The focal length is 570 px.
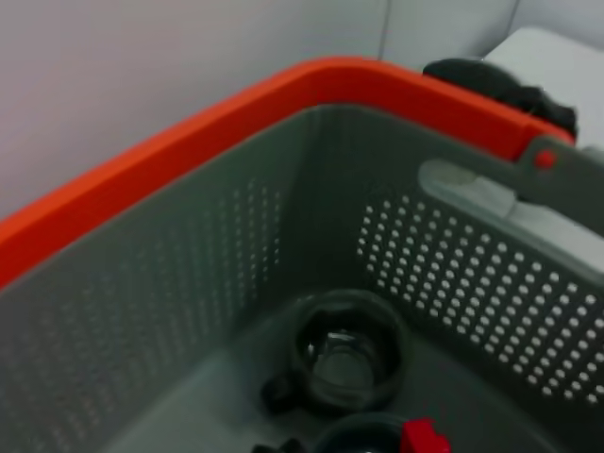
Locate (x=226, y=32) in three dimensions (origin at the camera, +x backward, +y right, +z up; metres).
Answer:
(-0.319, -0.039, 0.109)

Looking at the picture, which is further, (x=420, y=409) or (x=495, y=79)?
(x=495, y=79)

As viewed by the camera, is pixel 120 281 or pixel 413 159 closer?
pixel 120 281

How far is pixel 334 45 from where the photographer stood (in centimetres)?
41.7

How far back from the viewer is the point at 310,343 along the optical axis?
1.251ft

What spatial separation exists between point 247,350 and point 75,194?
20.3 centimetres

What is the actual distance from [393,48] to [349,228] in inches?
8.09

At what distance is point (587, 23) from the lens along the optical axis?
28.12 inches

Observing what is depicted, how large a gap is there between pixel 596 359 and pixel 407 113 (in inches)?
6.56

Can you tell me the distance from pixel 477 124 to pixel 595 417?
0.18m

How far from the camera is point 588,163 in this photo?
0.864ft

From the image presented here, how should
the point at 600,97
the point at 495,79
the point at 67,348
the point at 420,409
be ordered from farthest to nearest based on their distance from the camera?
the point at 600,97, the point at 495,79, the point at 420,409, the point at 67,348

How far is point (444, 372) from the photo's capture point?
1.288 ft

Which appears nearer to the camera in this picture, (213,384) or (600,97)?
(213,384)

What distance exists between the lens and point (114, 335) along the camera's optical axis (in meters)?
0.30

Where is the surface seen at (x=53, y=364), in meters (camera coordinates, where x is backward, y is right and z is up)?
(-0.271, -0.113, -0.063)

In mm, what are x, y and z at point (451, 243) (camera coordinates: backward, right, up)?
(-341, 92, -8)

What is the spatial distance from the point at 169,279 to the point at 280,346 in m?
0.12

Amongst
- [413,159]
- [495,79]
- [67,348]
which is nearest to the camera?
[67,348]

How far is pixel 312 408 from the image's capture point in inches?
14.15

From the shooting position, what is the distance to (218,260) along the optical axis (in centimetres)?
33.3

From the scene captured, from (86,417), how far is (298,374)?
0.395ft

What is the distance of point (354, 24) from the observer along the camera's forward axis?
427 millimetres
